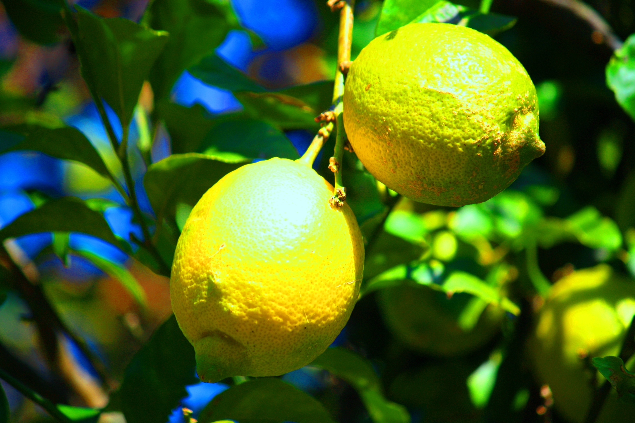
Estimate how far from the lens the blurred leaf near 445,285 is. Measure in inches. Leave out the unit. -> 13.8
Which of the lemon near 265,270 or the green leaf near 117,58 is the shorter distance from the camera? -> lemon
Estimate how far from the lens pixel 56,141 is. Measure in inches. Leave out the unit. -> 13.3
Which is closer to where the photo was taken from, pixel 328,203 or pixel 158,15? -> pixel 328,203
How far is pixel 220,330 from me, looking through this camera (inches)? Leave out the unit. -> 10.2
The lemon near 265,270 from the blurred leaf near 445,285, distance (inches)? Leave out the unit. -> 4.8
